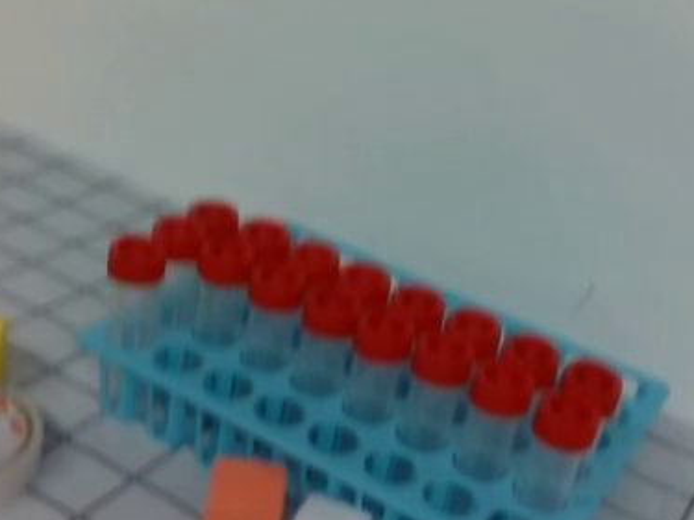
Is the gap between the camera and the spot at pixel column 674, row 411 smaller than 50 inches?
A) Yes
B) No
A) Yes
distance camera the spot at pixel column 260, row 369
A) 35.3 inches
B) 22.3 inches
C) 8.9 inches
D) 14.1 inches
B) 22.3 inches
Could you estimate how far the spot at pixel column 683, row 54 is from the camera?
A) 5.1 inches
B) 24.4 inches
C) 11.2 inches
B) 24.4 inches
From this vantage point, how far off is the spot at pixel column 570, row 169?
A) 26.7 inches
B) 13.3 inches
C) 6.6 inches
A) 26.7 inches
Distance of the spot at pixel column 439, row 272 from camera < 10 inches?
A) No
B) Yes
A) No
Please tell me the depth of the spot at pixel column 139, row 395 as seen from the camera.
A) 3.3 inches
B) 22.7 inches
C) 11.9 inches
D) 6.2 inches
B) 22.7 inches
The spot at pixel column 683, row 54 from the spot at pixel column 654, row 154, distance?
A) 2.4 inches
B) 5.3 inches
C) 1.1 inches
A) 2.4 inches
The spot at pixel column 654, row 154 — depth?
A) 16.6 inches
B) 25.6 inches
B) 25.6 inches
